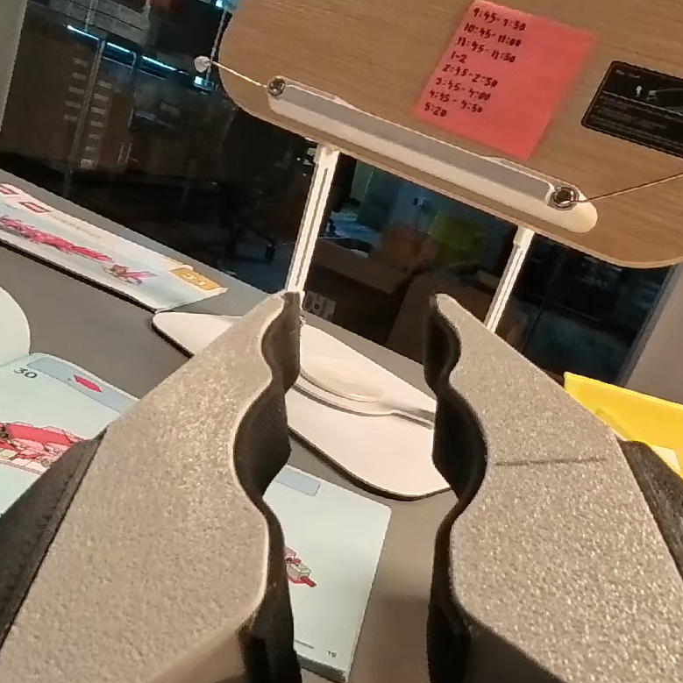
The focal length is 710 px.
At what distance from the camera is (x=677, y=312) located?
3.736m

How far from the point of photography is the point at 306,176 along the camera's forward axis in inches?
163.43

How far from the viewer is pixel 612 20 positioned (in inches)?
15.12

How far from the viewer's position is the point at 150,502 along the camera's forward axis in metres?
0.085

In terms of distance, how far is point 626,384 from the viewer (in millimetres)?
3850

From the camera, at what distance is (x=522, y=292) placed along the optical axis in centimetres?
437.3

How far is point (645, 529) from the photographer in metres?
0.079
